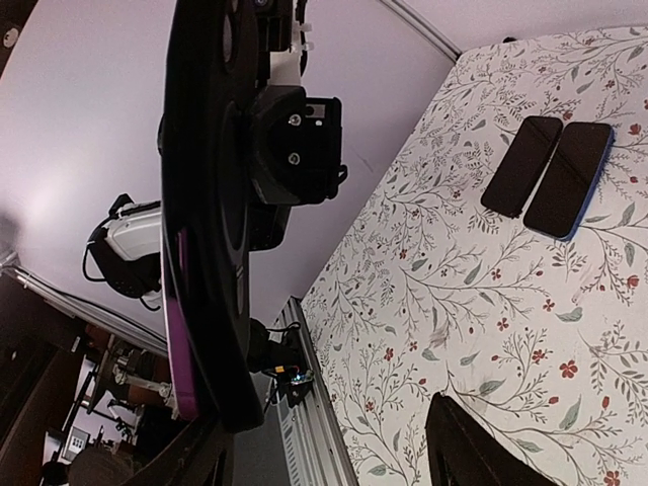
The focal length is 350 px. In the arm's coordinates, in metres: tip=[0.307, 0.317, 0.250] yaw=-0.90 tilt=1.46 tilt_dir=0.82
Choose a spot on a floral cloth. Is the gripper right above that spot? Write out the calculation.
Floral cloth: at (439, 296)
Going straight down, the gripper lands at: (585, 456)
Error right in the image ≈ -0.084 m
Error up in the image ≈ 0.254 m
Image right, in the arm's axes = (cos(yaw), sin(yaw)) = (cos(-0.90), sin(-0.90)) = (0.622, -0.783)
Image up, in the arm's axes = (-sin(yaw), cos(yaw)) = (0.783, 0.622)
Move = error right × image right + error up × image up = -0.084 × (0.622, -0.783) + 0.254 × (0.783, 0.622) = (0.147, 0.224) m
Target = tip + move = (0.307, 0.317) + (0.147, 0.224) = (0.454, 0.541) m
Distance to move = √(0.147² + 0.224²) = 0.268 m
Lined up (within 0.02 m)? 0.268 ≥ 0.02, so no
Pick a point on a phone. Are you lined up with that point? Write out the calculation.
Phone: at (524, 161)
Going straight down, the gripper lands at: (585, 456)
Error right in the image ≈ 0.110 m, after correcting for the viewing angle (in raw pixels, the point is left of the landing spot)
Error up in the image ≈ 0.316 m
Image right, in the arm's axes = (cos(yaw), sin(yaw)) = (cos(-0.90), sin(-0.90)) = (0.622, -0.783)
Image up, in the arm's axes = (-sin(yaw), cos(yaw)) = (0.783, 0.622)
Move = error right × image right + error up × image up = 0.110 × (0.622, -0.783) + 0.316 × (0.783, 0.622) = (0.316, 0.110) m
Target = tip + move = (0.307, 0.317) + (0.316, 0.110) = (0.623, 0.427) m
Distance to move = √(0.316² + 0.110²) = 0.335 m
Lined up (within 0.02 m)? 0.335 ≥ 0.02, so no
